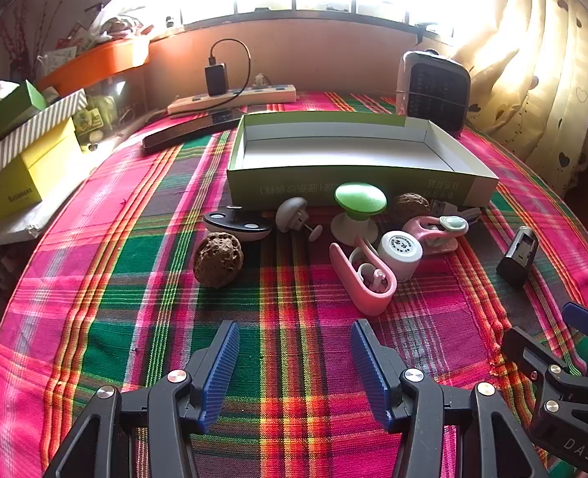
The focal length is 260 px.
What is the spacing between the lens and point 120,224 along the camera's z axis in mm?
190

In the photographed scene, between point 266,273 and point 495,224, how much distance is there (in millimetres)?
213

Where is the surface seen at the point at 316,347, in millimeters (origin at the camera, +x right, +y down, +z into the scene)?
(11, 53, 116)

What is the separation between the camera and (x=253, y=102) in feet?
1.43

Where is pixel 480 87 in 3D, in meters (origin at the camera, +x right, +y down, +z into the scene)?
(0.448, -0.381, 0.415)

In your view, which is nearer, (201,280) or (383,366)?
(383,366)

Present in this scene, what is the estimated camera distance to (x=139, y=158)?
29.1 centimetres

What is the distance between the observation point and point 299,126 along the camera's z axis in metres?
0.28

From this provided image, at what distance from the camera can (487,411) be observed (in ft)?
0.15

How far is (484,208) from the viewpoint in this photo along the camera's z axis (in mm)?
204

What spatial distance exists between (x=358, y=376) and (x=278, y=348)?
0.04 m

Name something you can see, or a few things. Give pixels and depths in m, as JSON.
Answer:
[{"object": "white cap", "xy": [401, 251], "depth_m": 0.138}, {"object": "empty green-and-white box", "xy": [335, 176], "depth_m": 0.172}, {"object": "plaid tablecloth", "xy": [128, 303], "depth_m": 0.134}, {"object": "power strip", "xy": [267, 97], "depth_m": 0.433}, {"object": "walnut", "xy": [218, 260], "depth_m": 0.125}, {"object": "grey heater", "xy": [433, 89], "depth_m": 0.288}]

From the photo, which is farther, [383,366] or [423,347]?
[423,347]

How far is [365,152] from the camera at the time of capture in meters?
0.27

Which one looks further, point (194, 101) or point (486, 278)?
point (194, 101)

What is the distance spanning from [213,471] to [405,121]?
371 millimetres

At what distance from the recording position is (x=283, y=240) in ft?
0.56

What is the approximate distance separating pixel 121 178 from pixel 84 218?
75 mm
